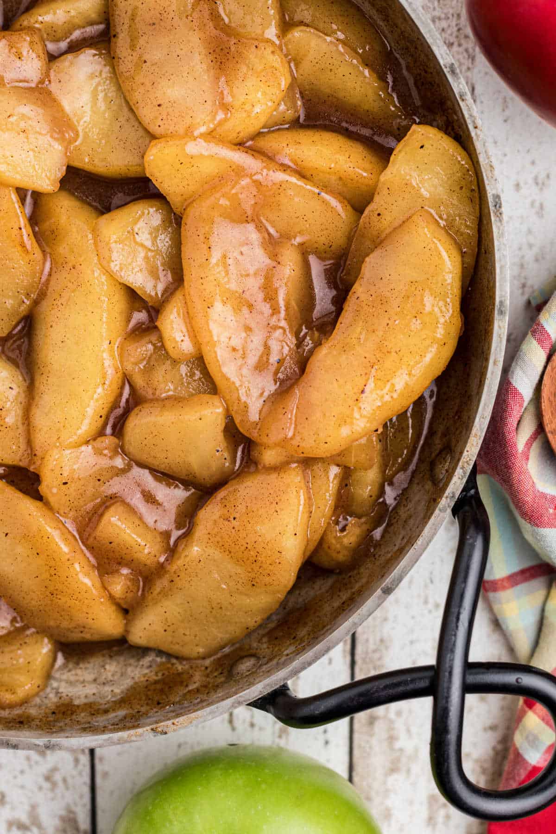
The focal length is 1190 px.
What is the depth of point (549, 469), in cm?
36.5
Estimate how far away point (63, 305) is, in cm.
31.9
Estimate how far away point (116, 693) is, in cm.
34.4
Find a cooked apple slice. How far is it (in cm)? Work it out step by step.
Position in the image: (75, 331)
Opposite edges: (72, 444), (75, 199)
Apparent size = sqrt((75 - 72)**2 + (444 - 199)**2) = 245 px
Physical size ~ 6.6 cm
Depth = focal length * physical size / apparent size = 1190 * 6.6 / 245 = 32.1 cm
